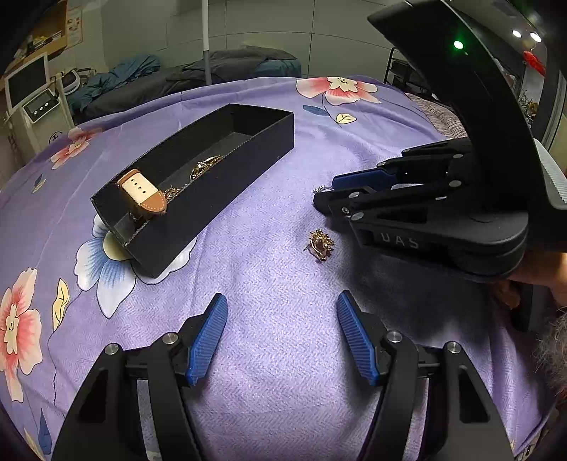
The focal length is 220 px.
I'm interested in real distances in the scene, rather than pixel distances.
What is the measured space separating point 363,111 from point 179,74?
779mm

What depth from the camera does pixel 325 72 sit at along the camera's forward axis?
1.02 meters

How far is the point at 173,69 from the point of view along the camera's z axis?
647 millimetres

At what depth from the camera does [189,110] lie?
319 mm

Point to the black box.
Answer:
(212, 198)

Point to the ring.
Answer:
(320, 188)

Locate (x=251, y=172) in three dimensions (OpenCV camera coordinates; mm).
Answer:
(-28, -60, 185)

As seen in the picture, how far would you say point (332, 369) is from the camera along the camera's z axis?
0.10 m

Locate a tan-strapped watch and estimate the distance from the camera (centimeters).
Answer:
[141,191], 11.3 centimeters

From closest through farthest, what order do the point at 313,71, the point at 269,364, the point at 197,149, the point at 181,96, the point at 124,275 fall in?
1. the point at 269,364
2. the point at 124,275
3. the point at 197,149
4. the point at 181,96
5. the point at 313,71

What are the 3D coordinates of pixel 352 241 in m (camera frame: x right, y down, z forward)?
(0.049, 0.001, 0.147)

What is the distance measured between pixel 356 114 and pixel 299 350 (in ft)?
1.08

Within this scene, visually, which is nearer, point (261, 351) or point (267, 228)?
point (261, 351)

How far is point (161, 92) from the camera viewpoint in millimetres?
678

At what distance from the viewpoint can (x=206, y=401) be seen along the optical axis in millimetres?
86

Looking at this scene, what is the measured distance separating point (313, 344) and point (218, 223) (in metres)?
0.11

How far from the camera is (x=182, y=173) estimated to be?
208 mm

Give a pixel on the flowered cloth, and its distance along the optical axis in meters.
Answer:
[276, 354], 0.104 meters

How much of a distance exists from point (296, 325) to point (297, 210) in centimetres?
8.8

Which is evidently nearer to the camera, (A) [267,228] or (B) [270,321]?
(B) [270,321]

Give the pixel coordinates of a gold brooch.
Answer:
(319, 244)

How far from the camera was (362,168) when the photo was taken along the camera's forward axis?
0.19m
